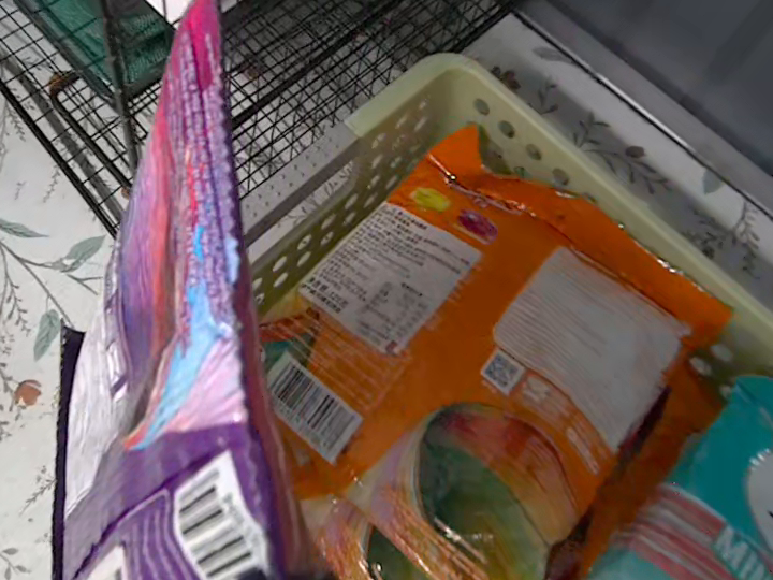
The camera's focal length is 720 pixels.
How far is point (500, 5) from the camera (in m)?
0.43
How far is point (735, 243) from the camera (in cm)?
36.8
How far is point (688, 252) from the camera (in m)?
0.28
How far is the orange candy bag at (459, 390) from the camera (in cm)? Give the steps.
True size ≈ 14.7 cm
Edges: (366, 519), (593, 205)
Apparent size = sqrt((593 - 366)^2 + (519 - 205)^2) = 387 px
Distance = focal length * true size / apparent size = 720 * 14.7 / 387 = 27.3 cm
